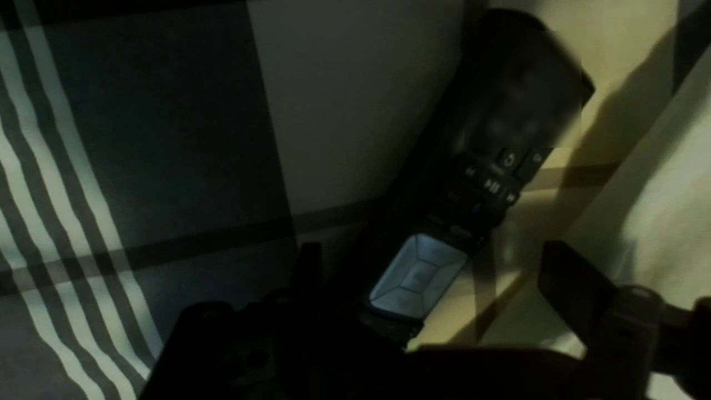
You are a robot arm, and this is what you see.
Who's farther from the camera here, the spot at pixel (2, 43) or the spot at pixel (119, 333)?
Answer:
spot at pixel (119, 333)
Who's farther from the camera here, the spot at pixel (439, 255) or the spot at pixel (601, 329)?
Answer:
spot at pixel (439, 255)
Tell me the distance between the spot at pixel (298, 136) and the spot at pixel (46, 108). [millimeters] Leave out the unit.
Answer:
79
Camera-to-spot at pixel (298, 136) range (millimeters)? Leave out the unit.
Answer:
145
